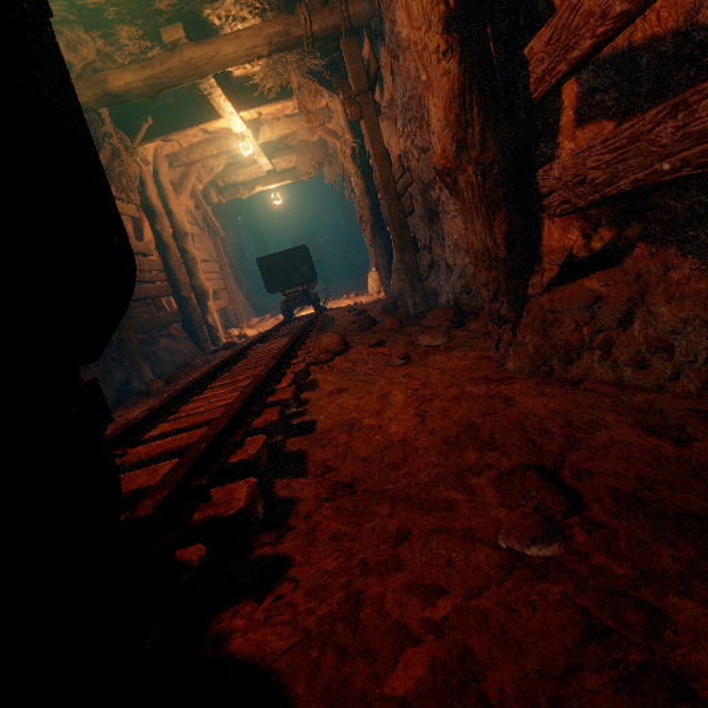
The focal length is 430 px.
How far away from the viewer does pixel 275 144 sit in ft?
36.2

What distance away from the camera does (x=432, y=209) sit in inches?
226

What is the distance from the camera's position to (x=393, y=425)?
2175 mm

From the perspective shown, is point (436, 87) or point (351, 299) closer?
point (436, 87)

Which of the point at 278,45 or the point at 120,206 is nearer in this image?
the point at 278,45

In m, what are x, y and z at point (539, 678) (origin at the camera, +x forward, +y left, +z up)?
(0.73, -0.31, -0.54)

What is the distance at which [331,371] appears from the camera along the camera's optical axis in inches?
139

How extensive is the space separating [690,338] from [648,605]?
1206 millimetres

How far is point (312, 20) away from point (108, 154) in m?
3.81

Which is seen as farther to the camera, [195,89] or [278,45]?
[195,89]

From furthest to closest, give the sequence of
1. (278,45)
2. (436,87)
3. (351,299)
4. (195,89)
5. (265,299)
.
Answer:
(265,299) → (351,299) → (195,89) → (278,45) → (436,87)

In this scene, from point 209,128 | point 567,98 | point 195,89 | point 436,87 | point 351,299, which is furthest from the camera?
point 351,299

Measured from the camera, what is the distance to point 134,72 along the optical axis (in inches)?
200

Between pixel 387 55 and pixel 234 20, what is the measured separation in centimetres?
219

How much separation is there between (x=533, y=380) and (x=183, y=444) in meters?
1.74

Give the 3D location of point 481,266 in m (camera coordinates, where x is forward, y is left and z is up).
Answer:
(2.35, -0.71, 0.49)

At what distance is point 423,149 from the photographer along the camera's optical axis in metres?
5.12

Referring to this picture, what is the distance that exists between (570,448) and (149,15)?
20.9ft

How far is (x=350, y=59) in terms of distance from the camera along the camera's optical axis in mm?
5338

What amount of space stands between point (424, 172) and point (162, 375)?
18.6 ft

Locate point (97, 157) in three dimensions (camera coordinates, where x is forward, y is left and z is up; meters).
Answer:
(1.13, 0.69, 0.53)

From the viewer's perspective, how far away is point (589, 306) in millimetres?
1950

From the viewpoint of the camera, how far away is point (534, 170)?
2.23 m
